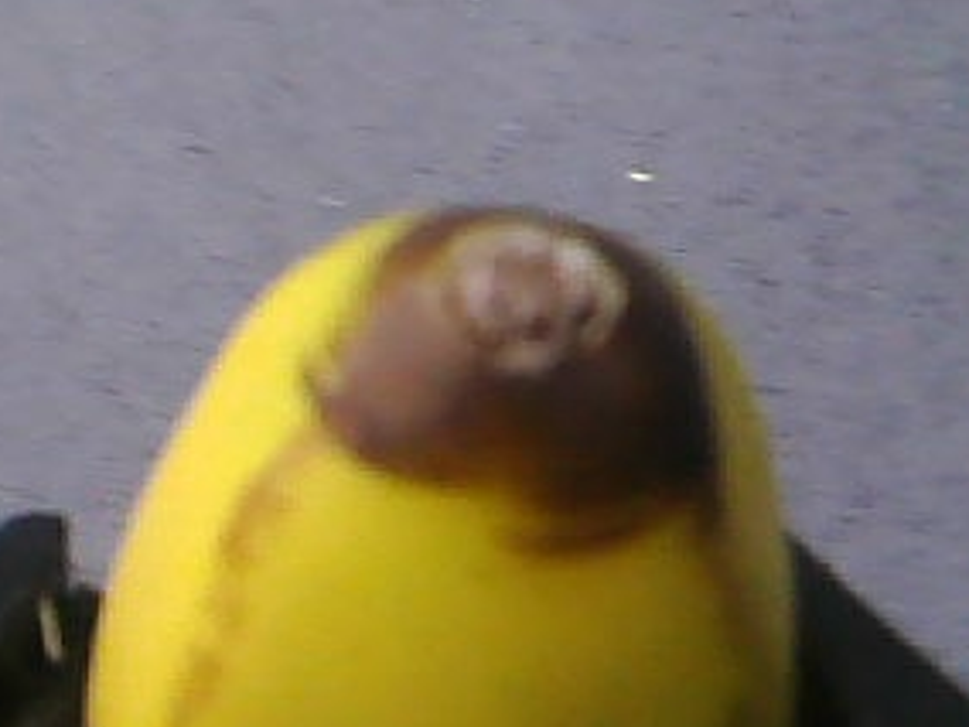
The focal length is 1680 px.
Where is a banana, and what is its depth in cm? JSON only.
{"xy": [438, 694], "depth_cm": 7.5}
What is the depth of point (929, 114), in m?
0.506
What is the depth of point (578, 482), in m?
0.076
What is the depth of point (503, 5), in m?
0.633
